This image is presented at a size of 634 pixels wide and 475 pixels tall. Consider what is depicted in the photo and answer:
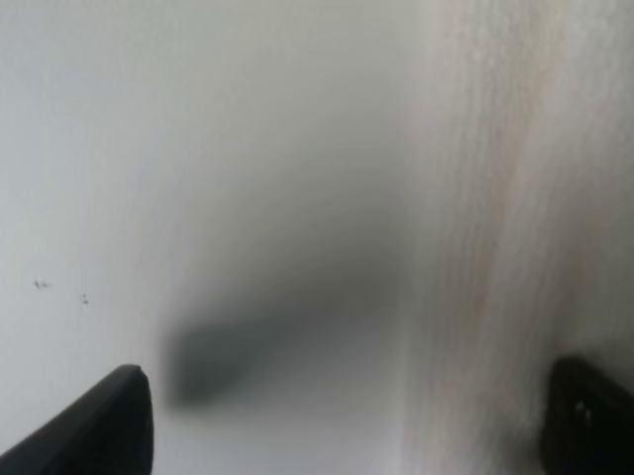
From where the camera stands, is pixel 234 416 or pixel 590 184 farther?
pixel 234 416

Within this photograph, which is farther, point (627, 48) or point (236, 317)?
point (236, 317)

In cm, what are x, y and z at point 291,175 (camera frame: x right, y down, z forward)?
(-0.5, -1.1, 11.6)

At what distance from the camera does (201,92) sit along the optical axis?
11.2 centimetres

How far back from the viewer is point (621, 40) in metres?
0.099

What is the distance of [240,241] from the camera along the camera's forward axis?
121 millimetres

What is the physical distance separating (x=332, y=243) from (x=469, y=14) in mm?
48

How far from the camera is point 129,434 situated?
0.320ft

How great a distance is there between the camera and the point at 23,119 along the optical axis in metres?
0.115

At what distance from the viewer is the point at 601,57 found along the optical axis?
101mm

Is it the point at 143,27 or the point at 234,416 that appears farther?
the point at 234,416

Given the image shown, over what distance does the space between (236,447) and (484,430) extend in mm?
54

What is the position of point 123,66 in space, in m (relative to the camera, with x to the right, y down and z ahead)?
(-0.035, -0.031, 0.112)

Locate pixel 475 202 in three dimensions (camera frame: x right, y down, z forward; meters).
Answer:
(0.029, -0.006, 0.111)

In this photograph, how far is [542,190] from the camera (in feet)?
0.350

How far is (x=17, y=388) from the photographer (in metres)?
0.133

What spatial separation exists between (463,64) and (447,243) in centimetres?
3.3

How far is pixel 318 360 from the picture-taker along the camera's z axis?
0.127 m

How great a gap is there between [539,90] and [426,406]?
0.065 metres

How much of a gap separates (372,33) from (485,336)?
0.197 feet

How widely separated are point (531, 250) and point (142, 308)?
0.078 m
